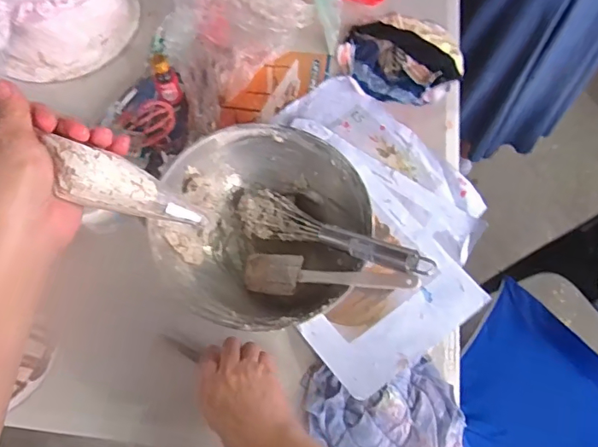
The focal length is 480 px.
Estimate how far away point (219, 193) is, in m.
0.527
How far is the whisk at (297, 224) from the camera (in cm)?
53.3
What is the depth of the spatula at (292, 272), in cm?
52.9
